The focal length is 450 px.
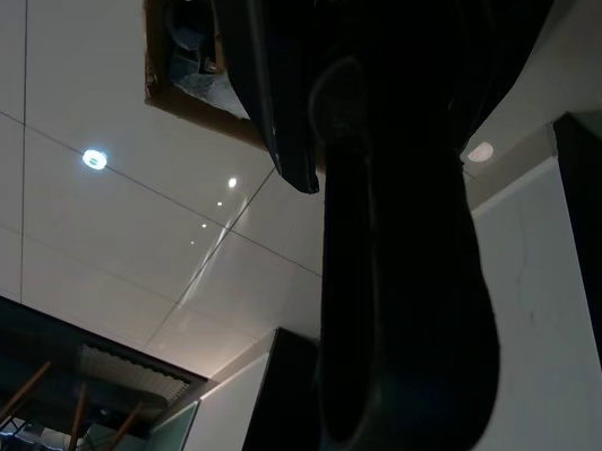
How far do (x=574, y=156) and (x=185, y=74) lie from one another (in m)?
0.650

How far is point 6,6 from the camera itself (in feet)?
2.892

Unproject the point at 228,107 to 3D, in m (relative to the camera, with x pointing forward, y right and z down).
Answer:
(0.672, -0.106, -0.172)

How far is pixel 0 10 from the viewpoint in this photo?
35.04 inches

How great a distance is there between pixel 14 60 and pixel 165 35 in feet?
1.563

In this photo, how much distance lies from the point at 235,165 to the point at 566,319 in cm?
73.1

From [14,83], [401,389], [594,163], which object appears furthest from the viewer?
[14,83]

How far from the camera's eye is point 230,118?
75.2cm

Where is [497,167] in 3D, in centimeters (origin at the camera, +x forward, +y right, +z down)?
(88.6, 39.1, -11.5)

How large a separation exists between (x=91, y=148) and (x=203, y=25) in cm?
56.6

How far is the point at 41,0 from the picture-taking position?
2.810 ft

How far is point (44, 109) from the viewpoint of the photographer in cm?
104.8

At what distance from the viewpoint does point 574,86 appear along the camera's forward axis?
0.760 metres

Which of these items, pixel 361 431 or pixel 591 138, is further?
pixel 591 138

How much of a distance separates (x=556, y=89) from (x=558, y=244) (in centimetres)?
28.1

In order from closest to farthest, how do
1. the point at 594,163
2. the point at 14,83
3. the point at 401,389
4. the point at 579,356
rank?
1. the point at 401,389
2. the point at 579,356
3. the point at 594,163
4. the point at 14,83

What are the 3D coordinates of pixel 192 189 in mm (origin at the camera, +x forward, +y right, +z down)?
(1144, -269, -91)

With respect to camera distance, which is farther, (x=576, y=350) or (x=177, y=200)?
(x=177, y=200)

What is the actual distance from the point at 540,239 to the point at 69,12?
0.929 meters

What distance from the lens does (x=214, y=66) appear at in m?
0.711

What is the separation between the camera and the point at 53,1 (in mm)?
852

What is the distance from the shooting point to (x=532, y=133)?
0.832 meters

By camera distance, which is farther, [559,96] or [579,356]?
[559,96]
